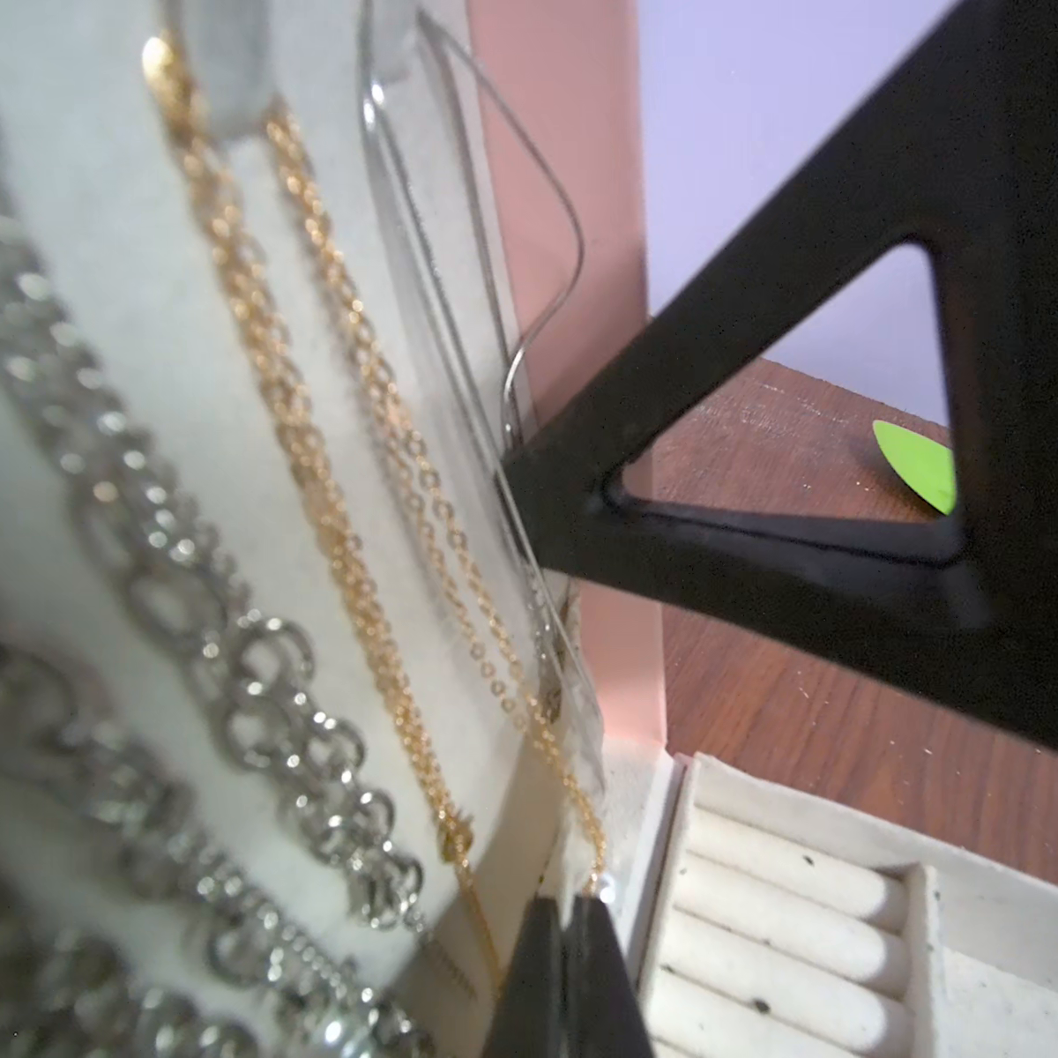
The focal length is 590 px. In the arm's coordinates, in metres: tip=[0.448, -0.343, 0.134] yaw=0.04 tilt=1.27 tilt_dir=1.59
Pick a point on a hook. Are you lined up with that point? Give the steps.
Hook: pixel (375, 40)
Spot straight below the gripper: (530, 1042)
Offset right in the image ≈ -0.026 m
Offset up in the image ≈ 0.048 m
Image right, in the arm's axes = (cos(yaw), sin(yaw)) = (cos(0.04), sin(0.04)) = (0.999, 0.040)
Image up, in the arm's axes = (-sin(yaw), cos(yaw)) = (-0.040, 0.999)
Move = offset right × image right + offset up × image up = -0.026 × (0.999, 0.040) + 0.048 × (-0.040, 0.999) = (-0.028, 0.047) m
New position = tip + move = (0.448, -0.343) + (-0.028, 0.047) = (0.420, -0.296) m
Length of the move = √((-0.028)² + 0.047²) = 0.055 m
Lined up (within 0.02 m)? 0.055 ≥ 0.02, so no
